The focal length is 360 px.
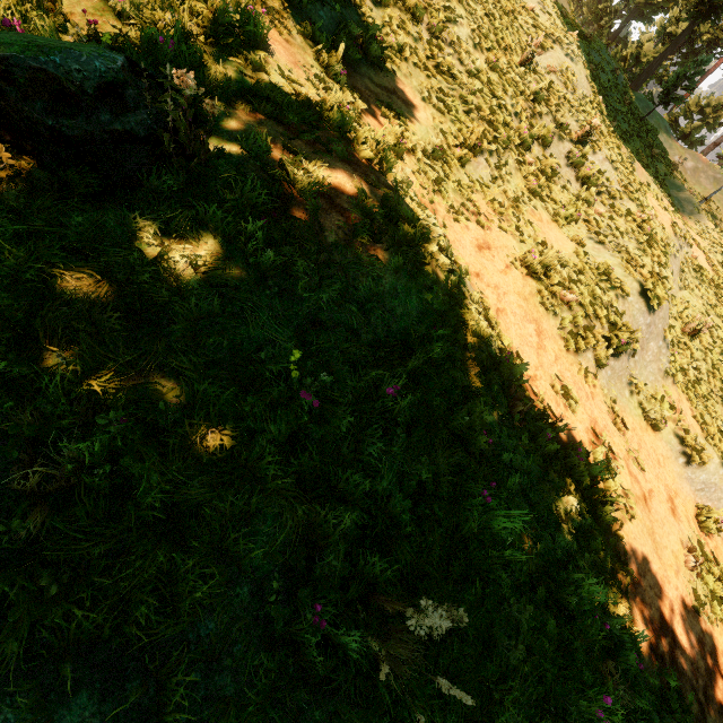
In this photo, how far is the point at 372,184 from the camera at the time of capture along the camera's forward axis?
12.3 feet

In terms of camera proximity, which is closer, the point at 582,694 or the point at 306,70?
the point at 582,694

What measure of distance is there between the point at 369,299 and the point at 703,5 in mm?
38231

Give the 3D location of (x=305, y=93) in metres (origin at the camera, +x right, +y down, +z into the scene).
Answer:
(-0.68, -3.28, 4.42)

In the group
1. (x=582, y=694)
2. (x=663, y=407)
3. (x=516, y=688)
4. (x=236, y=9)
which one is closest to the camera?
(x=516, y=688)

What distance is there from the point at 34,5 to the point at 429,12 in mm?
9865

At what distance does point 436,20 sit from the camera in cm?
934

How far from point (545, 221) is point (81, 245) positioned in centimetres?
1020

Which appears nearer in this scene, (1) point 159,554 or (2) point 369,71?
(1) point 159,554

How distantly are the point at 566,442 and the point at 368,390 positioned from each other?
4726 millimetres

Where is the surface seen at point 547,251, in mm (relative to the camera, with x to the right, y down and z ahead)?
(4490, -2661, 8734)

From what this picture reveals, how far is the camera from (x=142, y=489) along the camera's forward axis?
1875 millimetres

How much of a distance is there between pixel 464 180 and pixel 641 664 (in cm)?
873

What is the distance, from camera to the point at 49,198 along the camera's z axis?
242cm

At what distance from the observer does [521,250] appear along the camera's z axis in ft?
27.1

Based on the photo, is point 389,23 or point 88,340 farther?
point 389,23

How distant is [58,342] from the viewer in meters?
1.97

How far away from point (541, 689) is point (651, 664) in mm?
3487

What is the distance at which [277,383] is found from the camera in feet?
7.93

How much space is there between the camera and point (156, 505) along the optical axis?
1.85m

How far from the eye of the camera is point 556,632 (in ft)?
10.0

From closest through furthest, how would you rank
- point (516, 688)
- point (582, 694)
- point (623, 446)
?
point (516, 688) → point (582, 694) → point (623, 446)

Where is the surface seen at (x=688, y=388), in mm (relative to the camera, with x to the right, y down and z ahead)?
(10029, 814, 11086)
